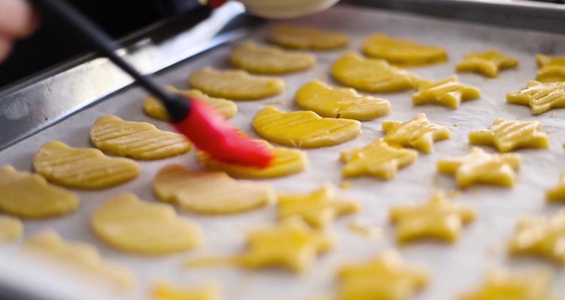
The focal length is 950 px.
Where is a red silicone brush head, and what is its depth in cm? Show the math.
Location: (221, 138)
Opposite edges: (186, 116), (268, 165)
Span in the image = √((268 − 186)² + (165 − 116)²) = 96 px
True span ≈ 4.9 cm
Depth = focal length × true span / span in the image = 950 × 4.9 / 96 = 48.5 cm
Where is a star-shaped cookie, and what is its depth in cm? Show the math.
Location: (285, 245)
Opposite edges: (238, 257), (331, 239)
Span in the image = √((331 − 238)² + (257 − 239)²) = 95 px
True span ≈ 4.3 cm
Depth = focal length × true span / span in the image = 950 × 4.3 / 95 = 43.0 cm
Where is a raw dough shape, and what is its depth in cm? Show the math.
Location: (209, 191)
Opposite edges: (153, 183), (274, 199)
Span in the image = √((274 − 153)² + (199 − 183)²) = 122 px
True span ≈ 6.2 cm
Depth = focal length × true span / span in the image = 950 × 6.2 / 122 = 48.3 cm
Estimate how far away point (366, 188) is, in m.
0.485
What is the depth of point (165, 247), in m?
0.437
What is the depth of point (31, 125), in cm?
54.4
